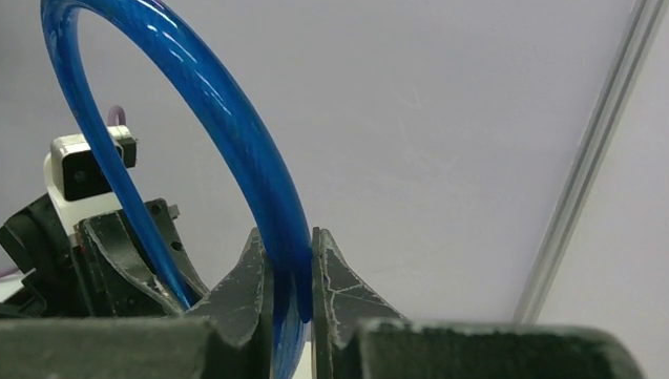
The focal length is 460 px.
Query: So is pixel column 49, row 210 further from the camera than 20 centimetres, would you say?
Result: yes
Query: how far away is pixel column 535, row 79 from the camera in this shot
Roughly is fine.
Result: Looks like 75 centimetres.
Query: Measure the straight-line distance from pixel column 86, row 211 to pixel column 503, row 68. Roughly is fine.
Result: My estimate is 65 centimetres.
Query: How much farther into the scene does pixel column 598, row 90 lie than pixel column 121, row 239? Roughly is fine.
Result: Just about 49 centimetres.
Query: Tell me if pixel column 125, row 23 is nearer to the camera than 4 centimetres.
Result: no
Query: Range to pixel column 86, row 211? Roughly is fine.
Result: 30 centimetres.
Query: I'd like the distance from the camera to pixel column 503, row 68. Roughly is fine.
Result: Depth: 73 centimetres.
